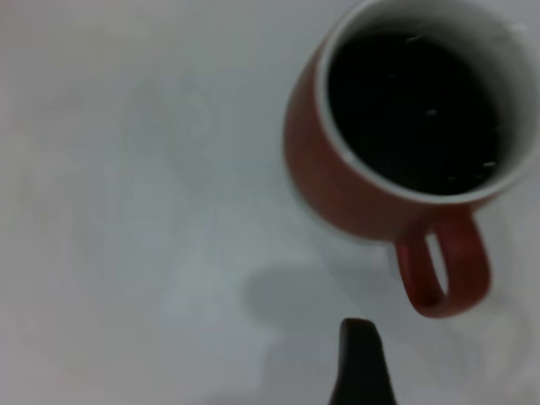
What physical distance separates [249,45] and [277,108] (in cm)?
3.1

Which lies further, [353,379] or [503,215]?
[503,215]

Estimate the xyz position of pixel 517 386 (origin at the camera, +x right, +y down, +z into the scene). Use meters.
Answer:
(0.102, 0.076, 0.223)

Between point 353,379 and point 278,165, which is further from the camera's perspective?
point 278,165

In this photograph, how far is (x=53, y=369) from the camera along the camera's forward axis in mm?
206

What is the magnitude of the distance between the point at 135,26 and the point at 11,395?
0.156 meters

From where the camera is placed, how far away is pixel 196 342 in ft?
0.698

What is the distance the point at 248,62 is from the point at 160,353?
127 mm

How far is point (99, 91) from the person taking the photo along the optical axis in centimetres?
22.6

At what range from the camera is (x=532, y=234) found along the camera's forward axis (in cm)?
23.4

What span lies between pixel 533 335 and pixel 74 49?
0.746ft

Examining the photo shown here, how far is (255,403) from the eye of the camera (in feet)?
0.694

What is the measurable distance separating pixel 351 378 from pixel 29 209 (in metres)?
0.166

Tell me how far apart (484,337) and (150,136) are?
16.3cm

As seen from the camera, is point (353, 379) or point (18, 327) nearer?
point (353, 379)

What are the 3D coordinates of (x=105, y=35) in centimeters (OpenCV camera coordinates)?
(-7.0, -7.1, 23.0)

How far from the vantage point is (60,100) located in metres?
0.224

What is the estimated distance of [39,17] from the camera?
0.229m

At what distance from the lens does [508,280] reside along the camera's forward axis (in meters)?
0.230

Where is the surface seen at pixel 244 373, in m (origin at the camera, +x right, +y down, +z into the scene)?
(-0.010, 0.068, 0.213)

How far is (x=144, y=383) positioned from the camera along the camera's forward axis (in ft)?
0.684
